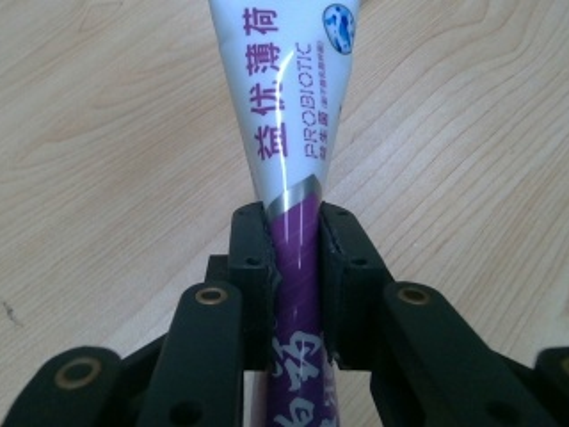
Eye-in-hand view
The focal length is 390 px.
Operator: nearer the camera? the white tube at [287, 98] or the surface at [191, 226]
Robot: white tube at [287, 98]
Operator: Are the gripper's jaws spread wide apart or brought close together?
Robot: The jaws are brought close together.
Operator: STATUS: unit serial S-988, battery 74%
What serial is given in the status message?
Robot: The serial given is S-988.
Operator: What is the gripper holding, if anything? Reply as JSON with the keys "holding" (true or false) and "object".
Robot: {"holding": true, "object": "white and purple tube with Chinese writing and the word PROBIOTIC"}
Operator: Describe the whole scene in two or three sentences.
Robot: A black gripper with brass-coloured rings at its joints is gripping a white and purple tube that looks like toothpaste. The tube has purple Chinese characters and the word PROBIOTIC printed on its white part. Behind it is a pale surface with a wood-grain pattern.
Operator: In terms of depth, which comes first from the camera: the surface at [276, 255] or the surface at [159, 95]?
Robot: surface at [276, 255]
